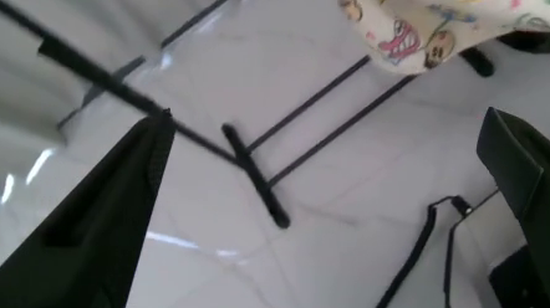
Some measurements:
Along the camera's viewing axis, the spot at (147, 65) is 1.60 m out.
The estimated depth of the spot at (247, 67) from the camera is 1.42 m.
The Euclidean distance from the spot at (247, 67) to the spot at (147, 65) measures 0.44 m.
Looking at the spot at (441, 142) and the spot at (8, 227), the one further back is the spot at (8, 227).
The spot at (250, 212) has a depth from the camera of 1.24 m.
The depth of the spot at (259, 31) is 1.46 m.
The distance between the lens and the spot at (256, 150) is 1.30 m.
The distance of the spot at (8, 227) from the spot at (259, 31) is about 1.24 m.
